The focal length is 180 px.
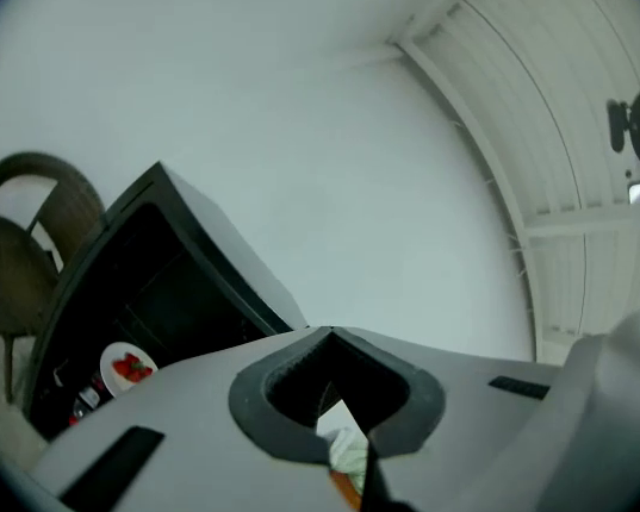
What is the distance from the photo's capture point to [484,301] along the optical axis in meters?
1.115

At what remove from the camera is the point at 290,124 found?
0.715 m

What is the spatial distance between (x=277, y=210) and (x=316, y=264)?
294 mm

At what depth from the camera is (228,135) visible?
0.642 m

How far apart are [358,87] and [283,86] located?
1.498 ft

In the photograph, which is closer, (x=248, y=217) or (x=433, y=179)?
(x=248, y=217)

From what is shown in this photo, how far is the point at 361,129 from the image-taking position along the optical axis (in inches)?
32.14

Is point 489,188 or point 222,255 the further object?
point 489,188

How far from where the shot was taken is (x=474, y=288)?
42.14 inches

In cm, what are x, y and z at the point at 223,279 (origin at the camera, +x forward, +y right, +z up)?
(21.1, -12.0, -3.0)

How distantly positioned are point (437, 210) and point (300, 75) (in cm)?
111.7

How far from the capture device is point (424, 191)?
3.086 feet

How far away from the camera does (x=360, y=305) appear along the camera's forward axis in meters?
0.845

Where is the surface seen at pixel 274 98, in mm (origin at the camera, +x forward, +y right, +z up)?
(672, -228, 756)

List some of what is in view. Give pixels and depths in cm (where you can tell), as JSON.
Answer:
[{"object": "plate", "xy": [126, 367]}, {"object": "wicker chair", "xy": [11, 258]}, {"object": "dark fridge", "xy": [172, 281], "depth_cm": 41.0}]

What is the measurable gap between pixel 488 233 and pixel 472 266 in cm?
36.3

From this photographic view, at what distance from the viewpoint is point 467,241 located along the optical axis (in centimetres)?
104.3

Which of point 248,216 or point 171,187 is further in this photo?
point 248,216
